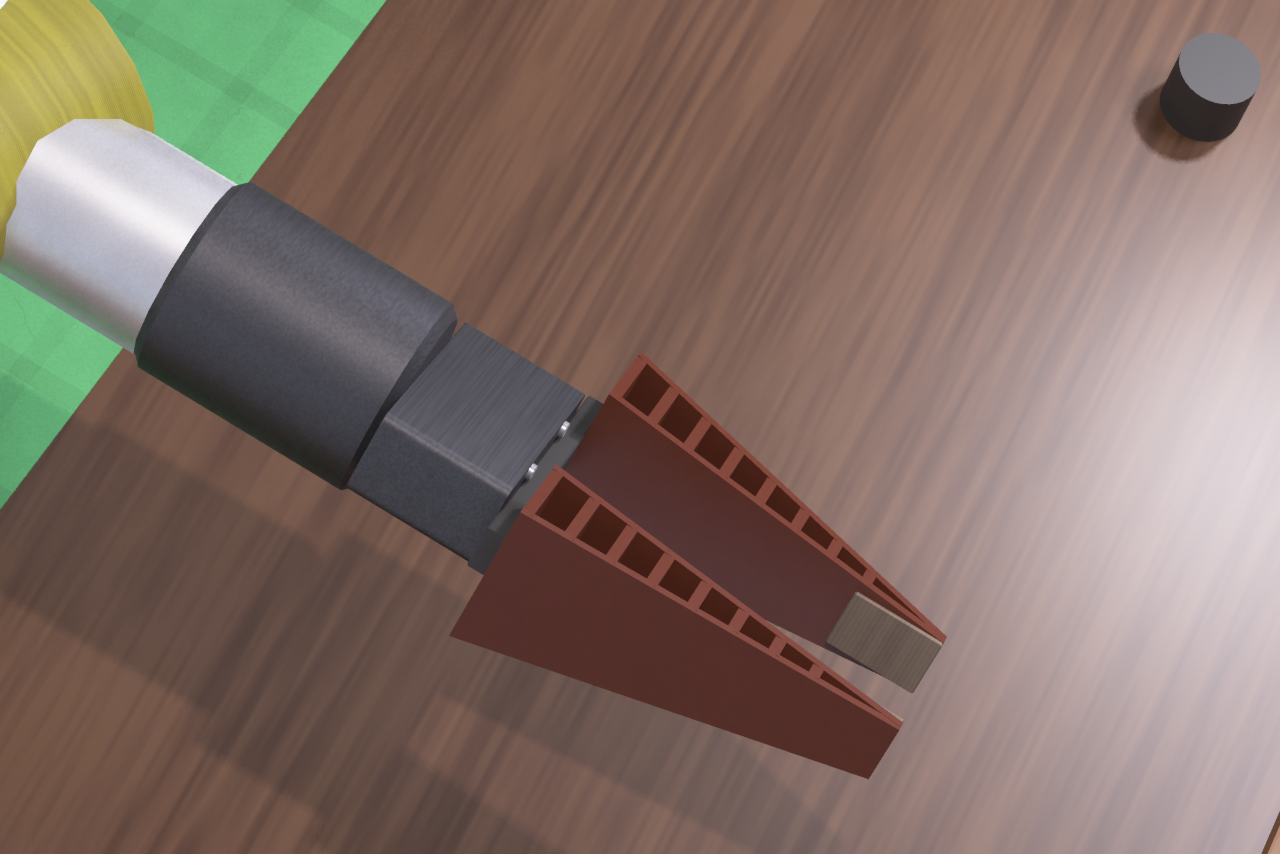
I want to know how far the cap at x=1210, y=87 is from the spot at x=231, y=53. Report lengths in feet. Roughly is fine.
-> 1 ft
I want to know how far the spot at x=752, y=567 is from the spot at x=1186, y=93. Report lengths in feet. Roughly is fine.
-> 1 ft
Estimate how far from the lens the cap at x=1210, y=87 is. Report lengths in feet. Roughly is fine.
-> 6 ft
From where the camera is, is the spot at x=1179, y=71 the more distant one compared to the spot at x=752, y=567?
1: No 2: Yes
-> 2
How far away from the viewer does the spot at x=474, y=450 sit?
1: 5 ft 2: 9 ft
-> 1
Give me the depth of the spot at x=231, y=53.
1: 6 ft 2: 12 ft
-> 1
I'm trying to tell which is farther from the camera, the spot at x=1186, y=93 or the spot at x=642, y=573.
1: the spot at x=642, y=573 2: the spot at x=1186, y=93
-> 2
